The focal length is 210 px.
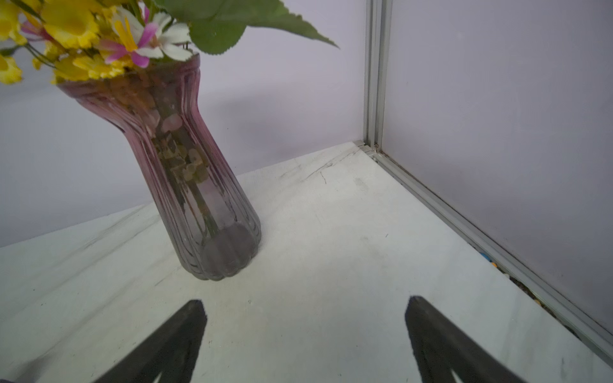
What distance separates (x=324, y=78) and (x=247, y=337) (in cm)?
41.2

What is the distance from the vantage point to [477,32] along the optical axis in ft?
0.841

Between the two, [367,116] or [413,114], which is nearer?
[413,114]

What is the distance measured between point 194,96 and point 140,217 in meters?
0.306

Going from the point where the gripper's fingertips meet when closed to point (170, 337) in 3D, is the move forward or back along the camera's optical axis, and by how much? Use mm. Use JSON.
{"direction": "back", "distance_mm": 22}

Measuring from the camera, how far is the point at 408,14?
1.109 ft

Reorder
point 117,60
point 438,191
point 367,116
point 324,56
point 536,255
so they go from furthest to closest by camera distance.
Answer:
point 367,116 > point 324,56 > point 438,191 > point 536,255 > point 117,60

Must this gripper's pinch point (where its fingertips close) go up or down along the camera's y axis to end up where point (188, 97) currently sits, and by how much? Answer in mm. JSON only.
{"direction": "up", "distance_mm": 119}

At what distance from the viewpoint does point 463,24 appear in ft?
0.880

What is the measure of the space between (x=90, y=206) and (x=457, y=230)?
0.611 m

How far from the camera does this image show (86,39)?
116mm

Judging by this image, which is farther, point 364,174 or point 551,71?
point 364,174

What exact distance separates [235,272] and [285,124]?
0.942ft

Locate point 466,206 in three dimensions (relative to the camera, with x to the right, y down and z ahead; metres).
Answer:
(0.248, 0.026, 0.324)

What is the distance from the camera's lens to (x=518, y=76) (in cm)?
23.1

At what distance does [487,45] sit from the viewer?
250 millimetres

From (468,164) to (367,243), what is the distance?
187 mm

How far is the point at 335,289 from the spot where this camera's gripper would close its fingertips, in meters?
0.155

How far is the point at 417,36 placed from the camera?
33.4 centimetres

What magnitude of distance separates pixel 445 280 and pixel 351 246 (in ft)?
0.342

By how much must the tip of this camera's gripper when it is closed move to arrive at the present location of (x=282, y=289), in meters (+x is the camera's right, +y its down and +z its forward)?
(-0.024, 0.057, 0.150)

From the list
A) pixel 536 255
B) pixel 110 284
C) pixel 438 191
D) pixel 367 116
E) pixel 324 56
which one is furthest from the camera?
pixel 367 116

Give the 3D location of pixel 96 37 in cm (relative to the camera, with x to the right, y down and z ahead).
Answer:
(-11.4, -7.8, 11.8)

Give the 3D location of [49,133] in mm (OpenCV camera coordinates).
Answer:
(-402, -80, 340)

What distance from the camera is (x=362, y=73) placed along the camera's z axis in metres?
0.443

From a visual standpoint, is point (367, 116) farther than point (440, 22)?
Yes

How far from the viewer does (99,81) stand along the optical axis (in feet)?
0.443
